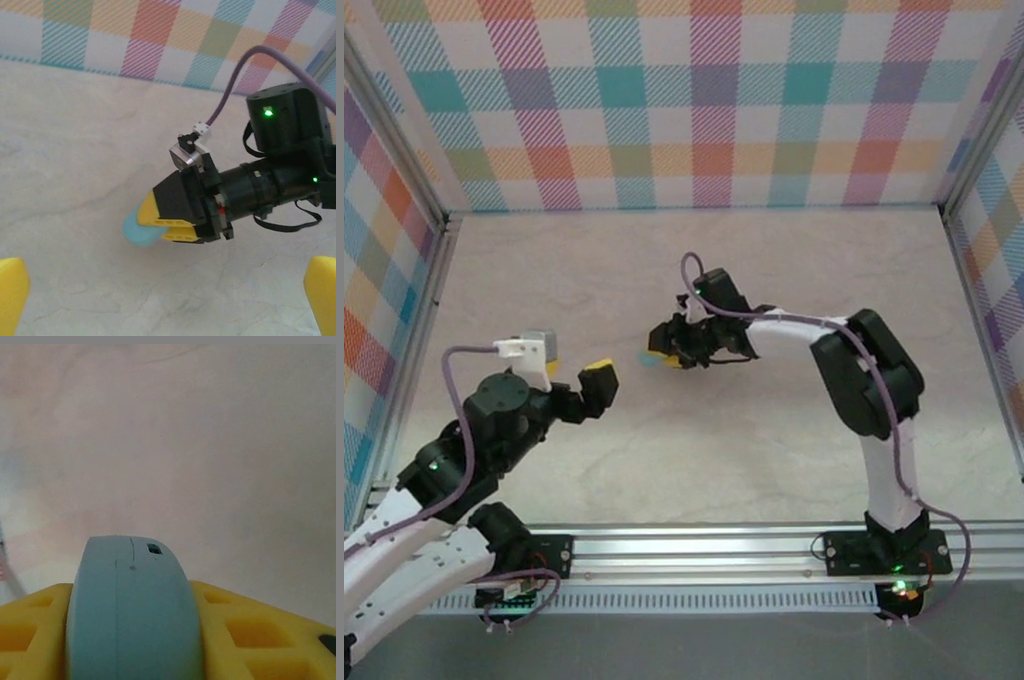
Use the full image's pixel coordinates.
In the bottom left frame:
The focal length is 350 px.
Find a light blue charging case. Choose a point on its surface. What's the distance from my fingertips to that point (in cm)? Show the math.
Where the fingertips would meet: at (128, 601), depth ≈ 9.3 cm
Light blue charging case: at (132, 610), depth ≈ 6.8 cm
Forward = object depth - fingertip depth = 6.8 - 9.3 = -2.5 cm
Right of the fingertips ≈ 0.0 cm
Down from the fingertips ≈ -0.8 cm
Total distance = √(forward² + right² + down²) = √((-2.5)² + 0.0² + (-0.8)²) = 2.6 cm
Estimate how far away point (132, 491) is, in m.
0.19
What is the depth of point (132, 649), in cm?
6.3
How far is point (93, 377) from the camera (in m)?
0.20
